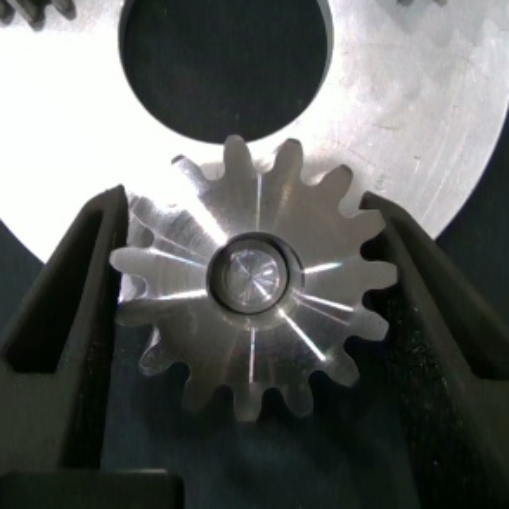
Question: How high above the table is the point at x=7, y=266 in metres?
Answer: 0.000 meters

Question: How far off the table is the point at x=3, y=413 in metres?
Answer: 0.072 meters

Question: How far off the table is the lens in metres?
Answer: 0.142 meters

